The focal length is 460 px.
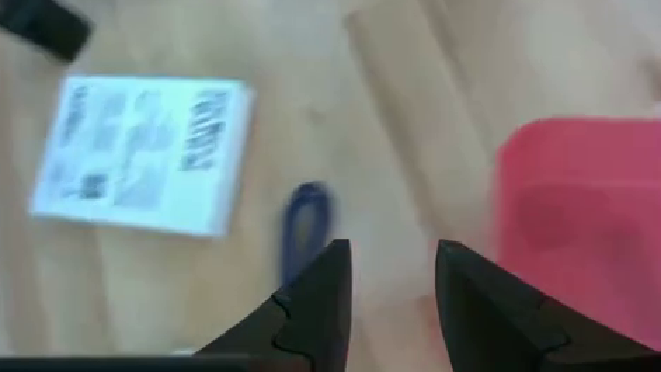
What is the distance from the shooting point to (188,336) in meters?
0.244

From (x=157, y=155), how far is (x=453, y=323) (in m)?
0.201

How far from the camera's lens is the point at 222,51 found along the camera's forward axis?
0.886 feet

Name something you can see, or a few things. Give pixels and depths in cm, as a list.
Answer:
- tiny black cube [38,17]: 27.1 cm
- purple strap [309,222]: 23.6 cm
- white printed card [142,153]: 25.0 cm

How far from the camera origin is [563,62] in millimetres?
213

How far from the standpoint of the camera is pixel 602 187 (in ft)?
0.653

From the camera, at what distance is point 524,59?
21.9cm

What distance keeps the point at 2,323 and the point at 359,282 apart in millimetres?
218

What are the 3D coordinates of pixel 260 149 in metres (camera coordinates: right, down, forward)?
(-0.038, -0.020, 0.252)

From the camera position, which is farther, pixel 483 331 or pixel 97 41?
pixel 97 41

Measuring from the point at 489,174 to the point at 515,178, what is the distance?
0.012 meters

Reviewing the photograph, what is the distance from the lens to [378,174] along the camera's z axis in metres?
0.230

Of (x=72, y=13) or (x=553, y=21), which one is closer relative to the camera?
(x=553, y=21)

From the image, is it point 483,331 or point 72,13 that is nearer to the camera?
point 483,331

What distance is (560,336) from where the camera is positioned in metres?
0.061

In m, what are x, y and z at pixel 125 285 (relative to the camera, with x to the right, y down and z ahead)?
(-0.114, 0.055, 0.260)

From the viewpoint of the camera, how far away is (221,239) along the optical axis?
249 mm

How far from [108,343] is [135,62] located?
165 millimetres
